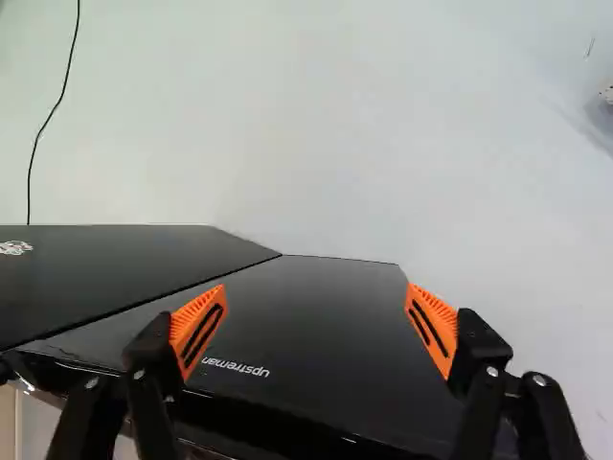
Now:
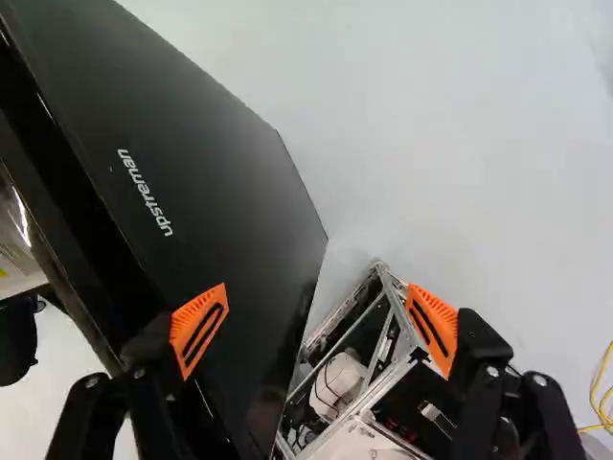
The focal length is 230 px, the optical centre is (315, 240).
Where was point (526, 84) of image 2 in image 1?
[503, 165]
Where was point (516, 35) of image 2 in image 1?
[477, 128]
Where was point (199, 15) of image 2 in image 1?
[214, 183]
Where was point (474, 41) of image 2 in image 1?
[439, 145]
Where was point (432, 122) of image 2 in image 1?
[423, 218]
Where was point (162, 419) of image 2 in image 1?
on the gripper
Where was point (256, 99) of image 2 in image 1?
[267, 233]
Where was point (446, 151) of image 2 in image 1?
[446, 240]
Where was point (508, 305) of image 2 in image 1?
[572, 379]
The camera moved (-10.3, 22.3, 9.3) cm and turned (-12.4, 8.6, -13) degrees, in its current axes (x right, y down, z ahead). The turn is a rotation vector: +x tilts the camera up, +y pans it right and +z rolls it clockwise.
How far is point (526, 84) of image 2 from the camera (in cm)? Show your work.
In image 1: (503, 165)
Lens distortion: too large to triangulate
Depth by eye ~ 74.5 cm
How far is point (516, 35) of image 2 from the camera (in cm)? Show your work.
In image 1: (477, 128)
Lens distortion: too large to triangulate
Depth by eye ~ 71.7 cm
